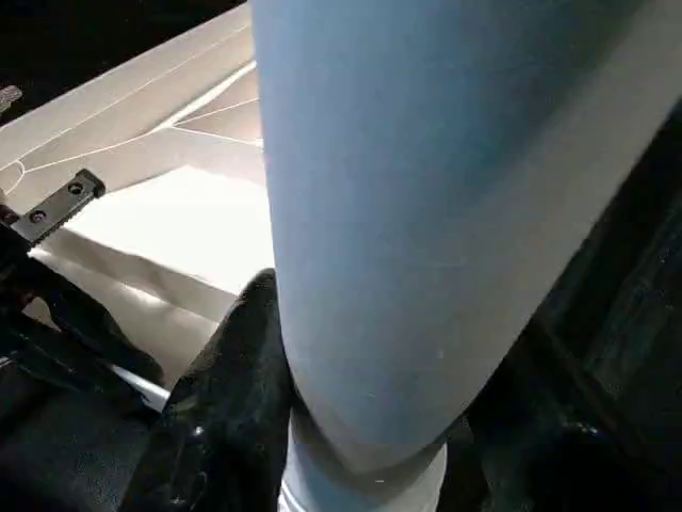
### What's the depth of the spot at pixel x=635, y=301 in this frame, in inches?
Looks like 9.6 inches.

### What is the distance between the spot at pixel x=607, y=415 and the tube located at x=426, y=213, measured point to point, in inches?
Approximately 1.8 inches.

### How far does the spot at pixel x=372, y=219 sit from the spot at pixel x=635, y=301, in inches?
Approximately 10.3 inches.

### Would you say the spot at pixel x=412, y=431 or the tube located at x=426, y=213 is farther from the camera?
It would be the spot at pixel x=412, y=431.

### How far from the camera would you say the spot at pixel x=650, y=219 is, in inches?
Its depth is about 11.5 inches.

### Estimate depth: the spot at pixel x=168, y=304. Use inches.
It's roughly 11.8 inches from the lens.

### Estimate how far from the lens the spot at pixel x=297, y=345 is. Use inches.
Close to 2.8 inches.

